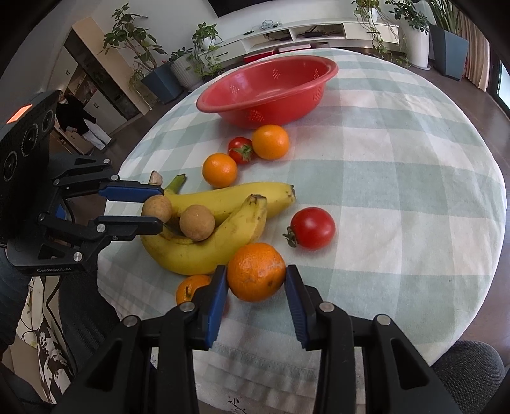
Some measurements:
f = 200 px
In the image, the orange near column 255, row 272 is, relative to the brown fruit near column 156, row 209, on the right.
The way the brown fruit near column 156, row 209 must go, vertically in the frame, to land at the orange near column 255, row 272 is down.
